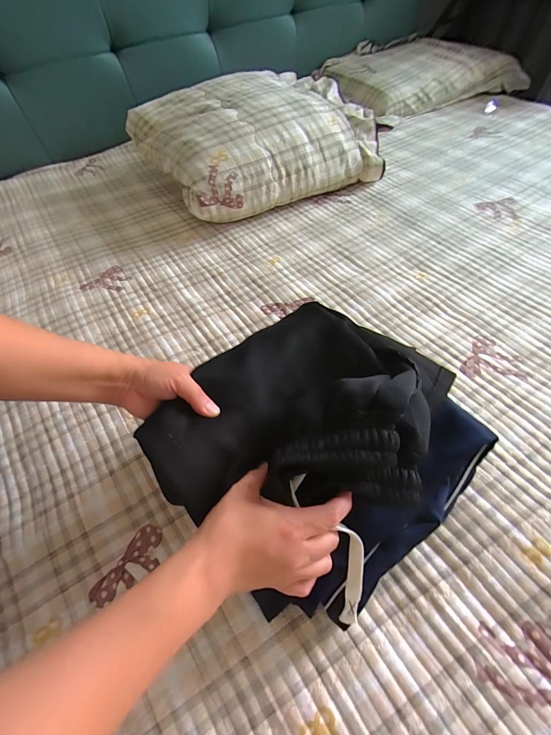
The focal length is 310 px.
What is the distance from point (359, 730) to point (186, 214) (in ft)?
3.02

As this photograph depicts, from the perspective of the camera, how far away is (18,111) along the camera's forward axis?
0.85 m

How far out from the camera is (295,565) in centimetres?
23.5

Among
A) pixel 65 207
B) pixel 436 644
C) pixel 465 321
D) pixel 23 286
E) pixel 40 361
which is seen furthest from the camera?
pixel 65 207

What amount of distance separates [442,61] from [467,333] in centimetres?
110.5

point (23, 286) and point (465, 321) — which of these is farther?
point (23, 286)

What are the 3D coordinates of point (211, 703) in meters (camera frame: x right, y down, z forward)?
(-0.062, 0.324, 0.300)

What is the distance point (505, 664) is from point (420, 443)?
0.24m

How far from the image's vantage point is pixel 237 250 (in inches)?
27.59

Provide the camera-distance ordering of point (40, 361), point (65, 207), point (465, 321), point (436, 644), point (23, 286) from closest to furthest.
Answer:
point (40, 361) → point (436, 644) → point (465, 321) → point (23, 286) → point (65, 207)

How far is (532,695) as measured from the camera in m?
0.29

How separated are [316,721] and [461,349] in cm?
49.2

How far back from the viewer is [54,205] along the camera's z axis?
831mm

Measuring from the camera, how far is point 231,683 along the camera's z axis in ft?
1.00

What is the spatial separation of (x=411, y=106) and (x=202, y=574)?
1.35 meters

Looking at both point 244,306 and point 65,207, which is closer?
point 244,306

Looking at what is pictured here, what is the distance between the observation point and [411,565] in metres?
0.35

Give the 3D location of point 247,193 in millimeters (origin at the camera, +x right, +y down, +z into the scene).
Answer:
(-61, -378, 674)

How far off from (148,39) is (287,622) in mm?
1331

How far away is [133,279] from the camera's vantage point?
650 mm

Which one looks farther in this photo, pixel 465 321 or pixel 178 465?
pixel 465 321

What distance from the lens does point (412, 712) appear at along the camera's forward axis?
0.29 metres

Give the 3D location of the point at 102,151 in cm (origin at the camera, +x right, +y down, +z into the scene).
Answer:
(-55.4, -69.1, 99.5)
